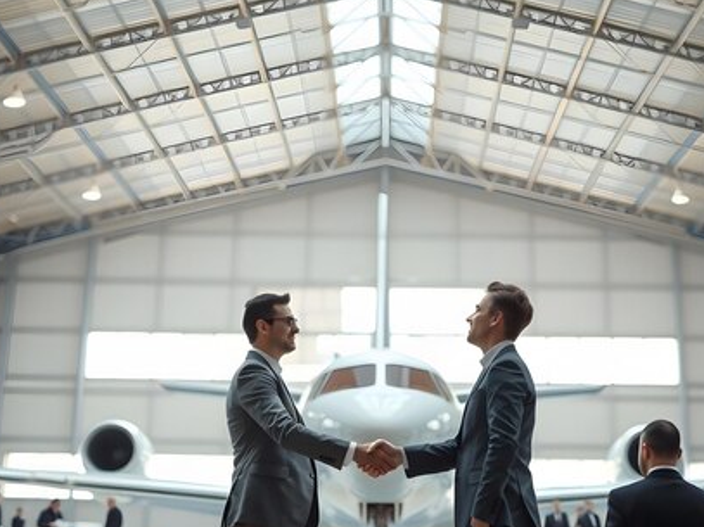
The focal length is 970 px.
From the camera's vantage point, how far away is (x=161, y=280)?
112 feet

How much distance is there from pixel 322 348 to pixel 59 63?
1358 centimetres

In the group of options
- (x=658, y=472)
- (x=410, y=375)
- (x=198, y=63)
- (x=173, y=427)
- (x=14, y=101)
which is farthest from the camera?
(x=173, y=427)

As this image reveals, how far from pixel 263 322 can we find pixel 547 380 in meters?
28.7

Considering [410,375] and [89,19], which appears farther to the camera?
[89,19]

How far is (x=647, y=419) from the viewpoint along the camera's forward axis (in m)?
32.6

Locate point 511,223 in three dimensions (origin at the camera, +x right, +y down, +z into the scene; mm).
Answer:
(5683, -1420, 34394)

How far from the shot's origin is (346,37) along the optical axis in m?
27.1

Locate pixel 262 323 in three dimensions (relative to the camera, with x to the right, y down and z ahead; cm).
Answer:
(-47, 32, 512)

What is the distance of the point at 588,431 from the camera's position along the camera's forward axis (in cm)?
3235

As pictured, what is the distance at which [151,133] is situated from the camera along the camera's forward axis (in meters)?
28.8

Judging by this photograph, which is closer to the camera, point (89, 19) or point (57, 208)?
point (89, 19)

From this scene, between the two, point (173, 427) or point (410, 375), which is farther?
point (173, 427)

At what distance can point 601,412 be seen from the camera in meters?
32.5

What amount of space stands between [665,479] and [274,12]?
2038 centimetres

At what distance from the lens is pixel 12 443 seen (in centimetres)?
3305

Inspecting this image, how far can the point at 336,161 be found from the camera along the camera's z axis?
34475 mm

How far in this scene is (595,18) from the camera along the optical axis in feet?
73.0

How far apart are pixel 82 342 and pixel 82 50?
1357cm

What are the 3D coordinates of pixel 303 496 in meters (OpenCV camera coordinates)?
(-0.24, 1.16, 4.82)

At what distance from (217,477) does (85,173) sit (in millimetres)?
10761

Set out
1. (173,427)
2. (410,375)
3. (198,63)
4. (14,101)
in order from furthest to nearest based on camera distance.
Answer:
1. (173,427)
2. (198,63)
3. (14,101)
4. (410,375)

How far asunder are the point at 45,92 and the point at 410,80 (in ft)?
35.3
